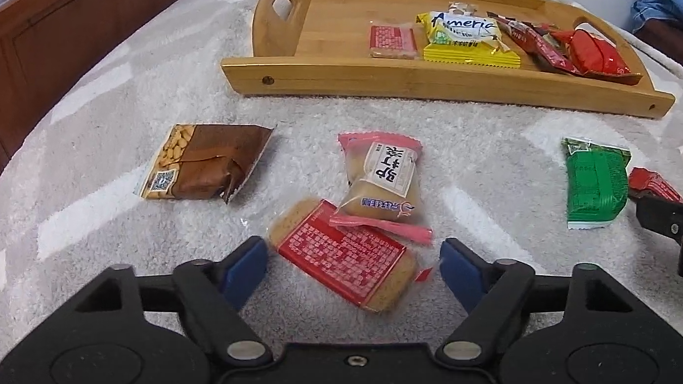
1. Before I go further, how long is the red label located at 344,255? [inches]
about 1.8 in
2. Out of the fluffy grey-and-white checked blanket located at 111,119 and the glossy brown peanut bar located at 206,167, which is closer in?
the glossy brown peanut bar
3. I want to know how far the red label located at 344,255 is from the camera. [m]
about 0.157 m
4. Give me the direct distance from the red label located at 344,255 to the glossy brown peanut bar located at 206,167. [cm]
about 8.4 cm
